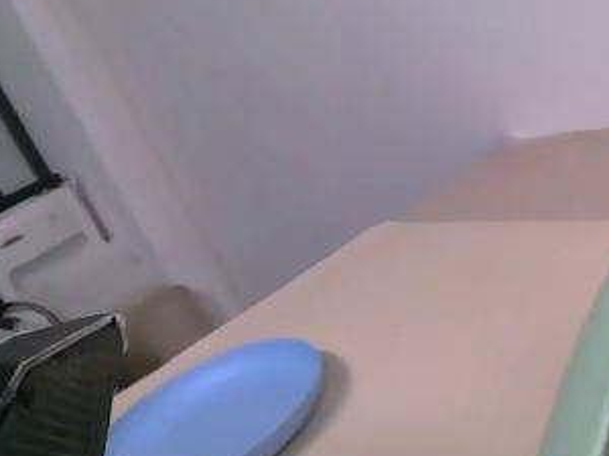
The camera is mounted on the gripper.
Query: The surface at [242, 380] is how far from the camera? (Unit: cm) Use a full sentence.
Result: The image puts the surface at [242, 380] at a depth of 63.0 centimetres.
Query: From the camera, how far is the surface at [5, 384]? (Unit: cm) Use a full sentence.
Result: The camera is separated from the surface at [5, 384] by 7.3 centimetres.
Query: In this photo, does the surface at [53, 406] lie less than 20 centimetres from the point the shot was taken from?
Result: yes
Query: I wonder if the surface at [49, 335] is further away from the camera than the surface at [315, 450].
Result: no
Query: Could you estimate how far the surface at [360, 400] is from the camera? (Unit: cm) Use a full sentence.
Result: In camera coordinates, the surface at [360, 400] has a depth of 51.9 centimetres.
